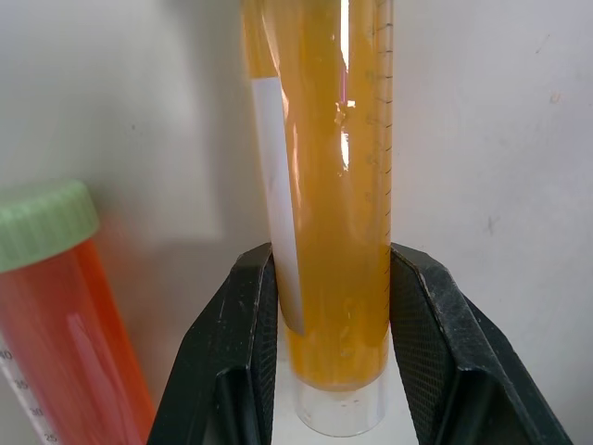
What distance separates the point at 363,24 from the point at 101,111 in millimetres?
69

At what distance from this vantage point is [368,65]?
7.2cm

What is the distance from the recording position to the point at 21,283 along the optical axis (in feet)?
0.27

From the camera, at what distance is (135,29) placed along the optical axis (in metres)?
0.09

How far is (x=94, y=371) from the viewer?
0.316 ft

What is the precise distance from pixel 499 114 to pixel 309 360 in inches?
3.24

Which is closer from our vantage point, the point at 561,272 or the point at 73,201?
the point at 73,201

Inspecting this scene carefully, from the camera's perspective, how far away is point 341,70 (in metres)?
0.07

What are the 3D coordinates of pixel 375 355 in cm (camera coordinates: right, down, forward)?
(2.1, 3.6, 9.9)

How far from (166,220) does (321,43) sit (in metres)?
0.06

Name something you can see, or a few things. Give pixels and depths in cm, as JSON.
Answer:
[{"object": "red test tube", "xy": [65, 305], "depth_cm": 8.9}]

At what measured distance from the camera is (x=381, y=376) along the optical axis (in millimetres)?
107

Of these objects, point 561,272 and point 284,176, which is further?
point 561,272

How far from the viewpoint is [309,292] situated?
0.09 metres

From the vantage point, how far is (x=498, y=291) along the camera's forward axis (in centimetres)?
11.2

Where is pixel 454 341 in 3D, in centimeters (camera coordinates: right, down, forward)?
(2.7, 2.1, 6.3)

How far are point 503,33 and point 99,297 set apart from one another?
12.2 centimetres
